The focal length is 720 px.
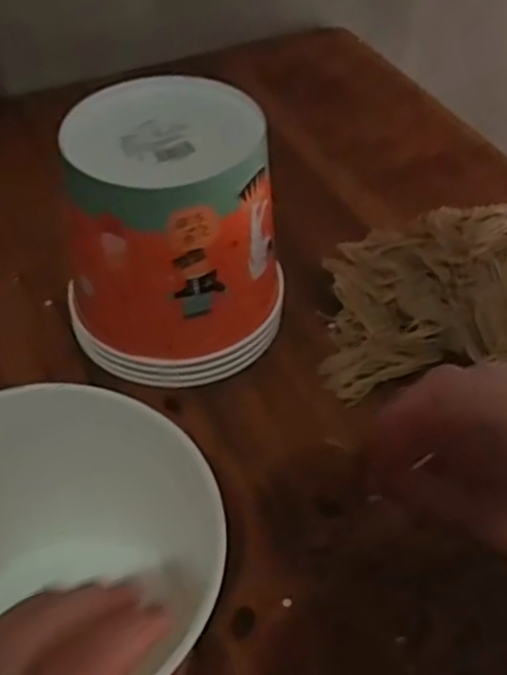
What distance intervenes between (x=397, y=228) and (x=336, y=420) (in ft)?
0.668

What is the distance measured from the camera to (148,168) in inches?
17.26

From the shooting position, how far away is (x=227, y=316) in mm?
487

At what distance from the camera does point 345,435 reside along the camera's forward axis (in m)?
0.491

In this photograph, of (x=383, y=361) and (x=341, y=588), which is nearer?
(x=341, y=588)

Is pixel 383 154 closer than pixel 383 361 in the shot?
No

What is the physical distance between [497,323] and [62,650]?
1.238 feet

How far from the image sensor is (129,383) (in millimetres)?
517

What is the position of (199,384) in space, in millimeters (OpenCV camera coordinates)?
(-39, 34, 514)

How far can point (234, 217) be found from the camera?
45.1 cm

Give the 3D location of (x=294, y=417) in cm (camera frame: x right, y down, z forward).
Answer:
(2.8, 5.6, 49.9)

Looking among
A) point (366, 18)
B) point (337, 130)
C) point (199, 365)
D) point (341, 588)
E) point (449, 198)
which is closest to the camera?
point (341, 588)

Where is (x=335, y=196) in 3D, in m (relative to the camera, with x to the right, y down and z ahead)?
(0.072, -0.127, 0.672)

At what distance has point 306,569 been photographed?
0.424 m

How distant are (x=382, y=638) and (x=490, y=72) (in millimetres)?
932

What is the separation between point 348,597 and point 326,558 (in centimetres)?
2.5

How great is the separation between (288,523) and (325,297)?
20.3 cm

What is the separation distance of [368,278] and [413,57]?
571mm

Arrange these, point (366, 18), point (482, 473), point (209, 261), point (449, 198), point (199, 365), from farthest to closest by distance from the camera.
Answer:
point (366, 18) > point (449, 198) > point (199, 365) > point (209, 261) > point (482, 473)

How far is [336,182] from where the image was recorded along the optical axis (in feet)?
2.246

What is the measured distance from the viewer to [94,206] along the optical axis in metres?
0.438

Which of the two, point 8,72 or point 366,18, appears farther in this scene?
point 366,18

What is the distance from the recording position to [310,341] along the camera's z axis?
21.45 inches
